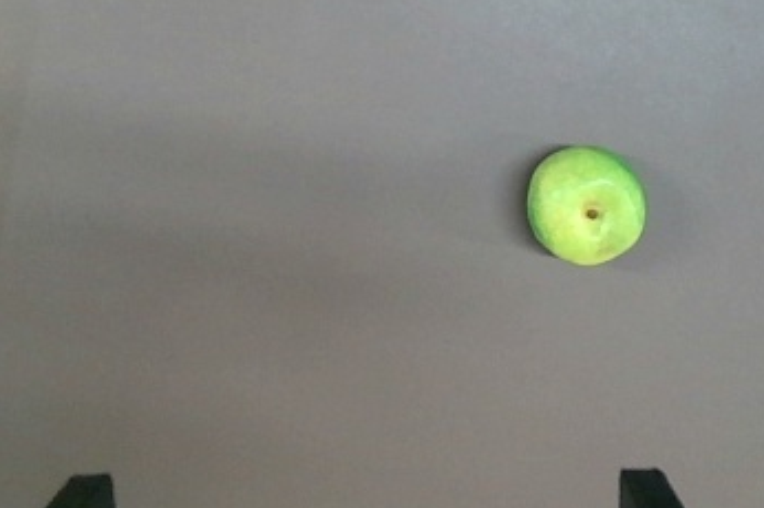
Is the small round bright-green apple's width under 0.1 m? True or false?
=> true
